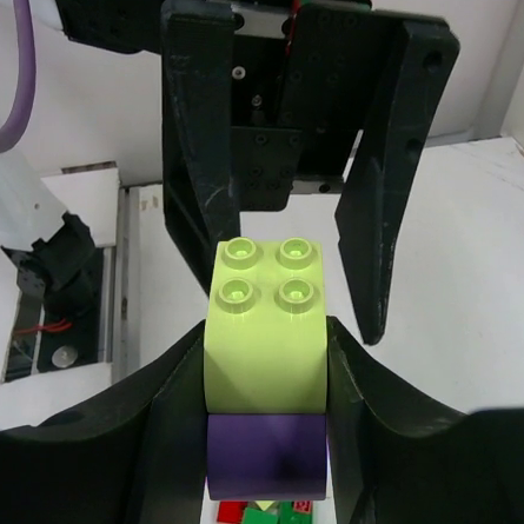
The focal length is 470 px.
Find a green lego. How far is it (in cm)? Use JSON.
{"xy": [265, 332], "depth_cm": 12.1}
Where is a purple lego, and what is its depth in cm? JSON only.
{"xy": [263, 456], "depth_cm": 12.1}
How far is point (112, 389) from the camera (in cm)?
9.0
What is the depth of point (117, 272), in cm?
66.1
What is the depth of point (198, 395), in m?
0.107
